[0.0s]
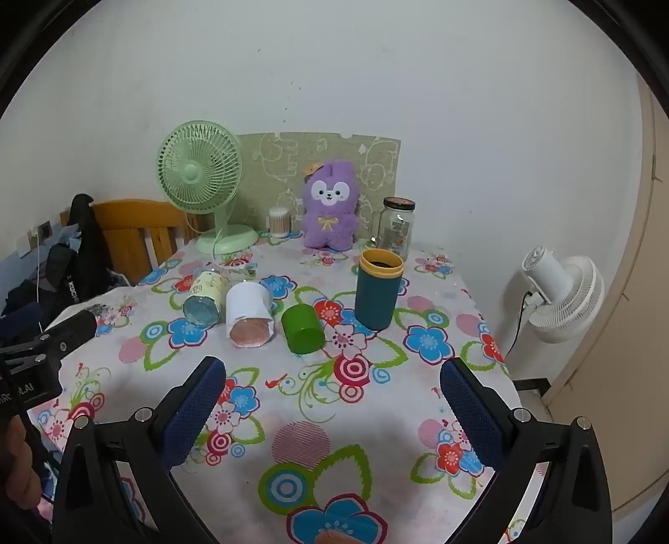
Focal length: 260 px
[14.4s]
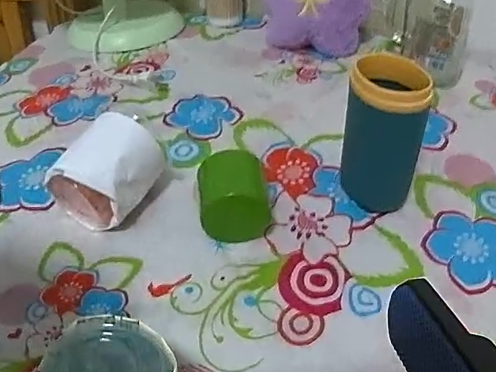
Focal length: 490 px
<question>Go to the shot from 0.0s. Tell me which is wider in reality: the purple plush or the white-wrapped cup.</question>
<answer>purple plush</answer>
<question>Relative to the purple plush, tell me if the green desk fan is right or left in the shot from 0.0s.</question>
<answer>left</answer>
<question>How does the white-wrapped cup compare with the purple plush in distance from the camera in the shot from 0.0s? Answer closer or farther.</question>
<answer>closer</answer>
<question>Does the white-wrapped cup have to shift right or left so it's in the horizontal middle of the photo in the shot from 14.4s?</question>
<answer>right</answer>
